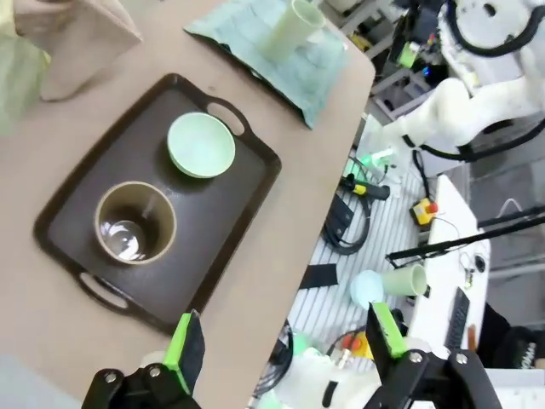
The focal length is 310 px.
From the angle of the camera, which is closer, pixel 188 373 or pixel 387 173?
pixel 188 373

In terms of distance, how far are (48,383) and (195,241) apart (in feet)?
1.101

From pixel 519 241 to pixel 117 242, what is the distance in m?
3.686

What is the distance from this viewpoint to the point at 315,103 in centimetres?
70.9

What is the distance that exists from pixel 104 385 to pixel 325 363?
2.024ft

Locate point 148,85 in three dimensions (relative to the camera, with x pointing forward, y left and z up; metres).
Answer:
(0.512, 0.228, 0.231)

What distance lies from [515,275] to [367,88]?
2.666m

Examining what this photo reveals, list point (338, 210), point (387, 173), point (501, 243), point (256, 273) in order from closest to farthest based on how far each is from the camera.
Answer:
point (256, 273) < point (338, 210) < point (387, 173) < point (501, 243)

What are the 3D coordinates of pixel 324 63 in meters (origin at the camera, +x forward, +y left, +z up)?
(0.775, -0.144, 0.401)

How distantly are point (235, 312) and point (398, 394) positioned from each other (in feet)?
1.507

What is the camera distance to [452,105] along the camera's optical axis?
0.726 metres

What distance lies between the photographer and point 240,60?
0.608 m

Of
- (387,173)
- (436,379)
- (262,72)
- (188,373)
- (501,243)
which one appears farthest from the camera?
(501,243)

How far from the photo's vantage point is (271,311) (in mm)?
540

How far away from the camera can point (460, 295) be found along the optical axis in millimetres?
1047

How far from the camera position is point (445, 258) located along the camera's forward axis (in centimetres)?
106.1

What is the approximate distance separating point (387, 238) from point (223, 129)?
72.1cm

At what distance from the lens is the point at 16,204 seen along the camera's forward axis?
34.8cm

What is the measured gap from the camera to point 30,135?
0.377m

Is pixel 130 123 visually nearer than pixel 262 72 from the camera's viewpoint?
Yes

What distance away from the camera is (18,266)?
1.089 feet

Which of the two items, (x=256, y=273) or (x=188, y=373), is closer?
(x=188, y=373)

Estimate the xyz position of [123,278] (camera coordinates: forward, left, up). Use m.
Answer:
(0.417, 0.222, -0.102)
